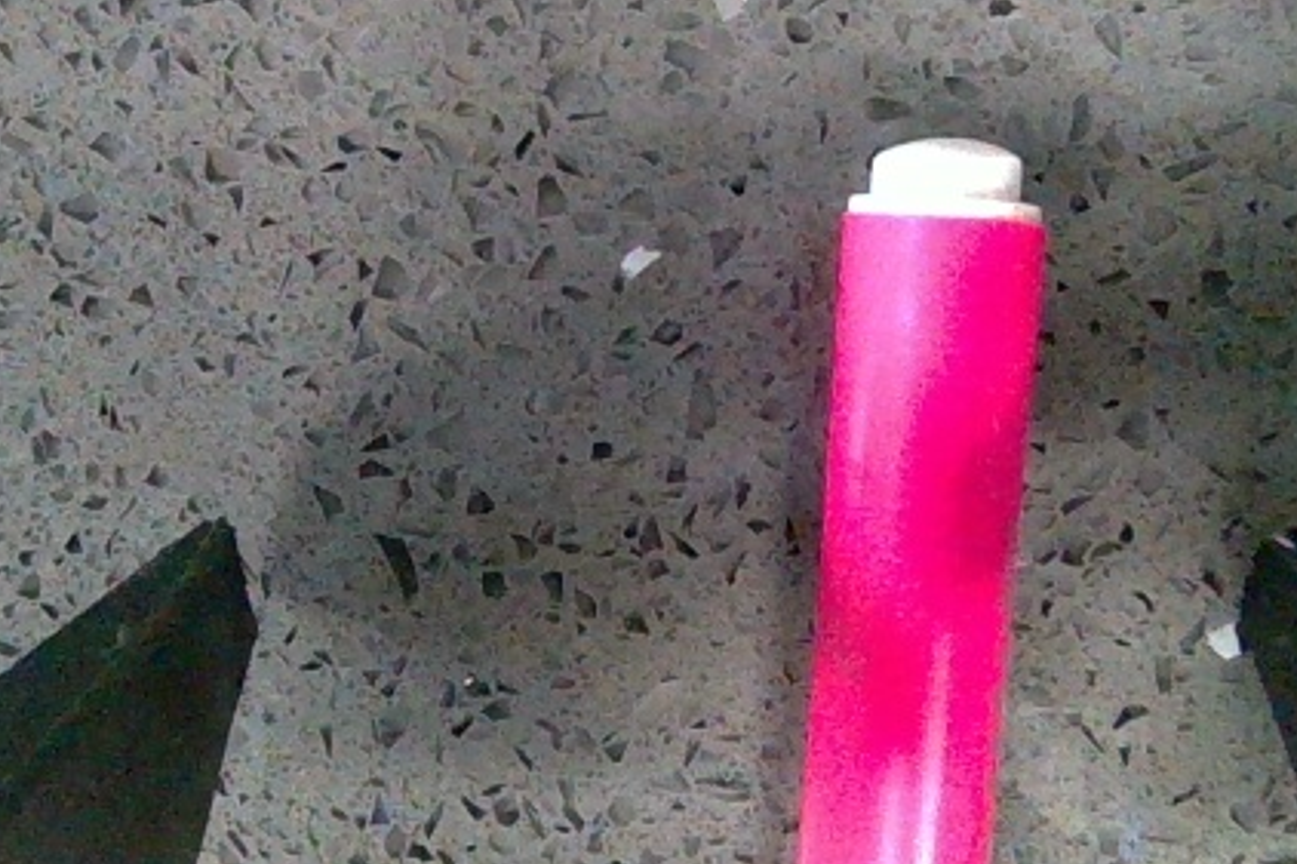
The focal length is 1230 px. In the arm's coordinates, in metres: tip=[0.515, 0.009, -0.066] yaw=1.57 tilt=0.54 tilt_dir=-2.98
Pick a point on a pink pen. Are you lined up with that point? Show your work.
Pink pen: at (945, 250)
Spot straight below the gripper: (725, 563)
Offset right in the image ~ 0.015 m
Offset up in the image ~ 0.026 m
Image right, in the arm's axes = (cos(yaw), sin(yaw)) = (cos(1.57), sin(1.57)) = (0.001, 1.000)
Image up, in the arm's axes = (-sin(yaw), cos(yaw)) = (-1.000, 0.001)
Move = offset right * image right + offset up * image up = 0.015 * (0.001, 1.000) + 0.026 * (-1.000, 0.001) = (-0.026, 0.015) m
Target = tip + move = (0.515, 0.009) + (-0.026, 0.015) = (0.489, 0.024) m
Length of the move = sqrt((-0.026)**2 + 0.015**2) = 0.030 m
Lined up (within 0.02 m)? 0.030 >= 0.02, so no
